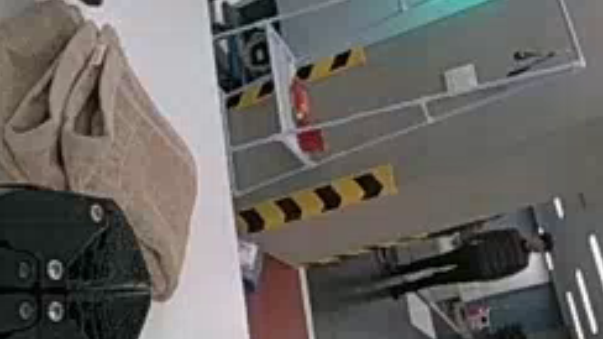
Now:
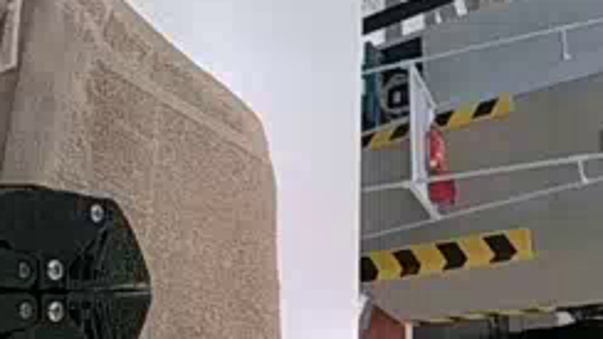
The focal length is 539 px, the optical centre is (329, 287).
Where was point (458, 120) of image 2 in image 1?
[318, 73]
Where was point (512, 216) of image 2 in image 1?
[375, 156]
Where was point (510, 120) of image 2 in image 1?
[363, 69]
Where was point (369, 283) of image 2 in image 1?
[258, 233]
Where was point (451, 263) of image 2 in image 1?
[328, 205]
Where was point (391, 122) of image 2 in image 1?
[257, 80]
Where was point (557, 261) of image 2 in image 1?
[418, 192]
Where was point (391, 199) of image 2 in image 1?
[265, 152]
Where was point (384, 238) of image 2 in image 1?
[264, 190]
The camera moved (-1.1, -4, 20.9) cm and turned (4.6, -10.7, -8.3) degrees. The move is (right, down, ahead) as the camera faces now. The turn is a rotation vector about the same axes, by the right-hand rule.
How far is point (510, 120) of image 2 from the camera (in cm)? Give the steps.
In image 1: (363, 69)
Lens distortion: small
Without the rotation = (363, 69) rotated by (-4.6, 10.7, 8.3) degrees = (492, 126)
Parallax in x = 492 − 510 = -18 px
Pixels from centre = 492 − 329 = 163 px
Depth = (focal length × move right − pixels from centre × move ahead) / parallax = (539 × (-1.1) − 163 × 20.9) / (-18) = (-592.9 − 3406.7) / (-18) = -3999.6 / (-18) = 222.2 cm
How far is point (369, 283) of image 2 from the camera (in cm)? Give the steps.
In image 1: (258, 233)
Lens distortion: small
Without the rotation = (258, 233) rotated by (-4.6, 10.7, 8.3) degrees = (364, 274)
Parallax in y = 274 − 283 = -9 px, too small to triangulate
Estimated depth ≈ 235.8 cm
